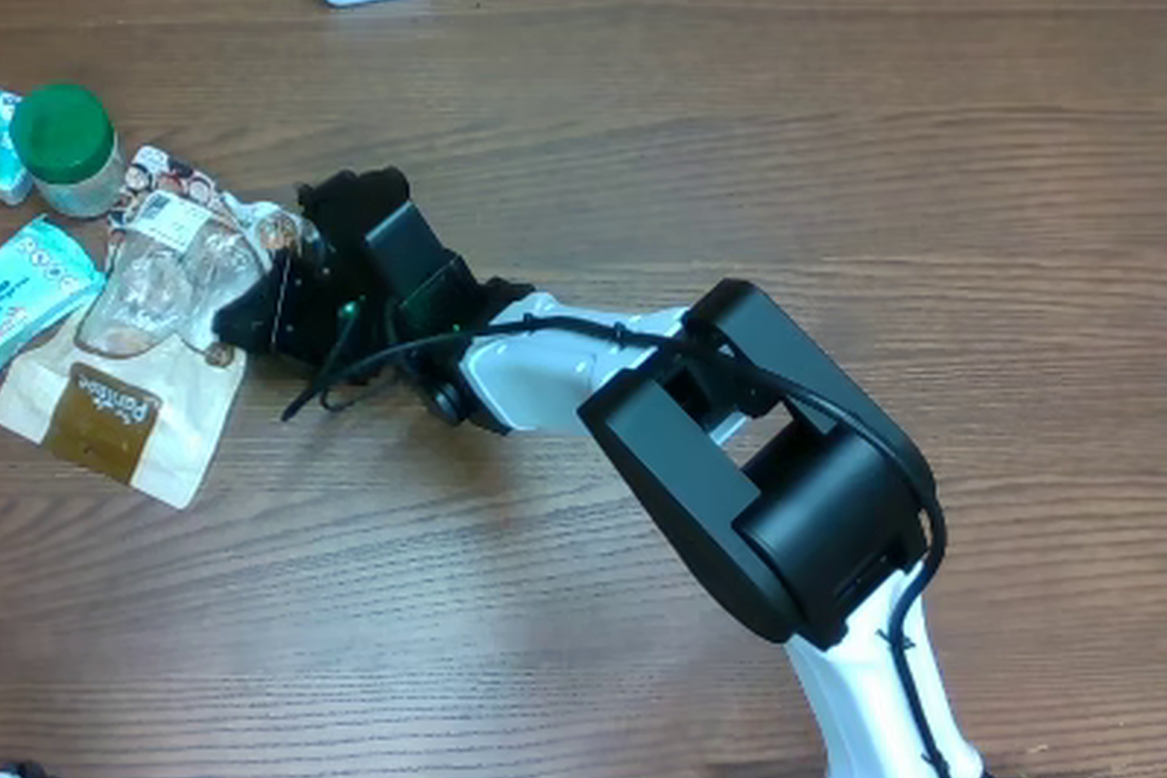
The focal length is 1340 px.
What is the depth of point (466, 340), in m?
0.74
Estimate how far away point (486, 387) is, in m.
0.72
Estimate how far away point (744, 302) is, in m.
0.55
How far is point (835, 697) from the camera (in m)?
0.60
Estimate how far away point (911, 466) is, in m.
0.54
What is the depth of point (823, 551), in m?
0.53
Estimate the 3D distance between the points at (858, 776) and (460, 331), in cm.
30.6
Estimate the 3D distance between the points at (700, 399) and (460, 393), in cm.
20.8
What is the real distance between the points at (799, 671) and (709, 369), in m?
0.16
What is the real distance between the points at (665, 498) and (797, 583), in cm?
6.0
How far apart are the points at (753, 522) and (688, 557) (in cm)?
4.5
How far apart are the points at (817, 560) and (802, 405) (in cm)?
6.2
